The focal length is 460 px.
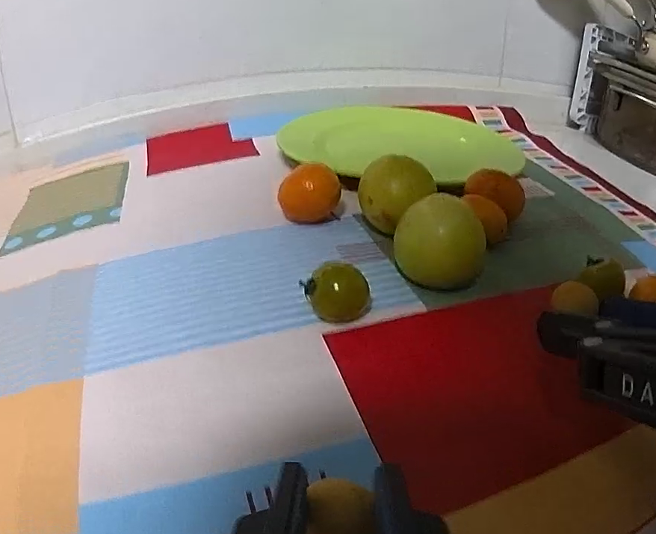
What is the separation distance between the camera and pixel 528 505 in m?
0.13

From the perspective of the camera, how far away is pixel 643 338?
0.12 m

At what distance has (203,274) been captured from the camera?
9.91 inches

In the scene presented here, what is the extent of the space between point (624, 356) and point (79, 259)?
0.975ft

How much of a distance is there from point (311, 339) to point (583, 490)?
0.437 feet

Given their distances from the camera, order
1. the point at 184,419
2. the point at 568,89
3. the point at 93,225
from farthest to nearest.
the point at 568,89, the point at 93,225, the point at 184,419

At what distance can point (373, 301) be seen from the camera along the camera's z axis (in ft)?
0.76

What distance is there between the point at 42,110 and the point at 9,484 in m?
0.41

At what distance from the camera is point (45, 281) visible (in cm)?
25.4

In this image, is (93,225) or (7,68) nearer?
(93,225)

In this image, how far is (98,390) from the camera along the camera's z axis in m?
0.18

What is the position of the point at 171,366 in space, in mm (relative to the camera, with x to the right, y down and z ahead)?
(-70, 42, 192)

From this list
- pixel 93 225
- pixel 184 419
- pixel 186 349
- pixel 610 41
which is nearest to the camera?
pixel 184 419

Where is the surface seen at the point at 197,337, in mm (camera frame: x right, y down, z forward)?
(-61, 32, 207)

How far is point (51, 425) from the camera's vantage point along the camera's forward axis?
0.16 metres

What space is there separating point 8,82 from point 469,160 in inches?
18.54

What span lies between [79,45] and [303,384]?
0.43 metres

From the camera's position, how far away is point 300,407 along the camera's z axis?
17.3cm

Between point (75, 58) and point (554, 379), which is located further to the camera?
point (75, 58)

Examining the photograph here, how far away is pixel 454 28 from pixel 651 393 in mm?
533

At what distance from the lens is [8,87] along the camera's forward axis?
0.38m

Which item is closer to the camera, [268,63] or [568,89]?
[268,63]

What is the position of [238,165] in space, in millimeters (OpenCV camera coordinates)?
(-78, -91, 395)
